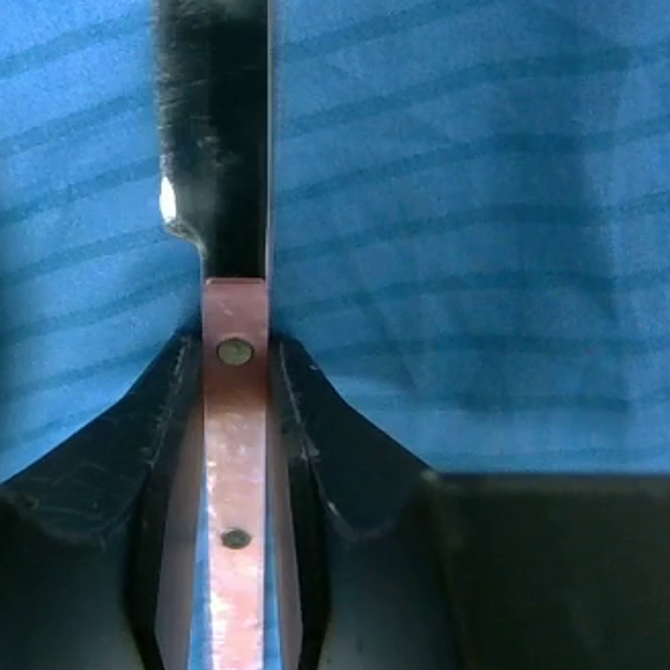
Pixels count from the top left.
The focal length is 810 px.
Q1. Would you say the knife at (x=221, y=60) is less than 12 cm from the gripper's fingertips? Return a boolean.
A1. True

